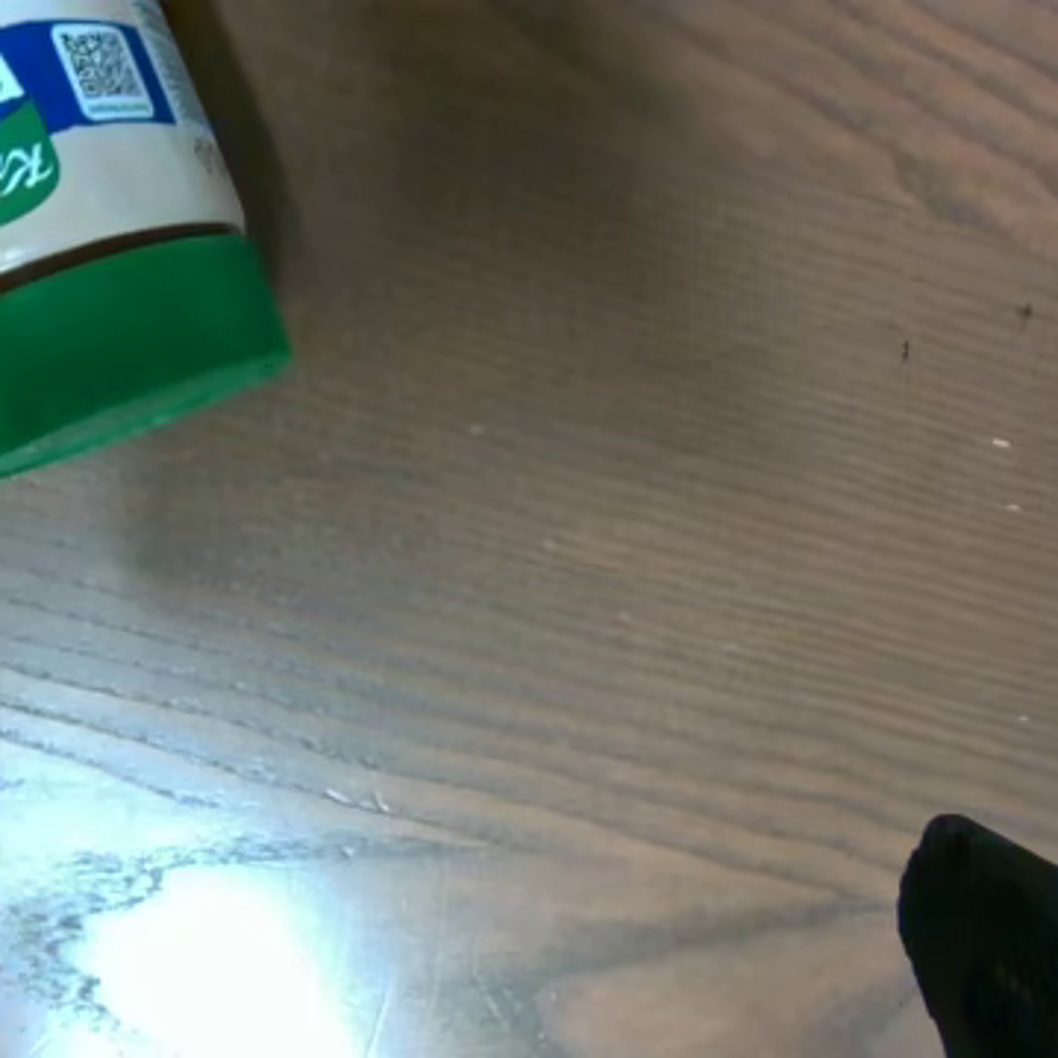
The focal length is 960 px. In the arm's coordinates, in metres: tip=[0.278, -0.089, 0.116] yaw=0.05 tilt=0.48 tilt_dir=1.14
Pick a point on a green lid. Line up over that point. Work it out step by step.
Green lid: pixel (98, 360)
Spot straight below the gripper: (302, 656)
Error right in the image ≈ -0.037 m
Error up in the image ≈ 0.059 m
Image right, in the arm's axes = (cos(yaw), sin(yaw)) = (cos(0.05), sin(0.05)) = (0.999, 0.050)
Image up, in the arm's axes = (-sin(yaw), cos(yaw)) = (-0.050, 0.999)
Move = error right × image right + error up × image up = -0.037 × (0.999, 0.050) + 0.059 × (-0.050, 0.999) = (-0.040, 0.057) m
New position = tip + move = (0.278, -0.089) + (-0.040, 0.057) = (0.238, -0.032) m
Length of the move = √((-0.040)² + 0.057²) = 0.070 m
Lined up before the move (within 0.02 m)? 0.070 ≥ 0.02, so no
